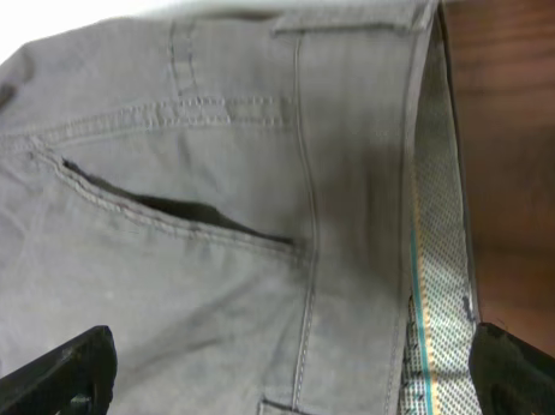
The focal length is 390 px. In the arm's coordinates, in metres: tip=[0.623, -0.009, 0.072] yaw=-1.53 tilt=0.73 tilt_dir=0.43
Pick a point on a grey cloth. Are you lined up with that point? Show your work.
Grey cloth: pixel (161, 175)
Going straight down, the gripper lands at: (346, 336)
Gap right in the picture ≈ -0.095 m
Gap up in the picture ≈ 0.078 m
Picture right, in the arm's axes = (cos(yaw), sin(yaw)) = (cos(-1.53), sin(-1.53)) = (0.041, -0.999)
Picture up, in the arm's axes = (-sin(yaw), cos(yaw)) = (0.999, 0.041)
Move = gap right × picture right + gap up × picture up = -0.095 × (0.041, -0.999) + 0.078 × (0.999, 0.041) = (0.074, 0.098) m
Goal = tip + move = (0.623, -0.009) + (0.074, 0.098) = (0.697, 0.089) m
Length of the move = √(0.074² + 0.098²) = 0.123 m
Lined up (within 0.02 m)? 0.123 ≥ 0.02, so no
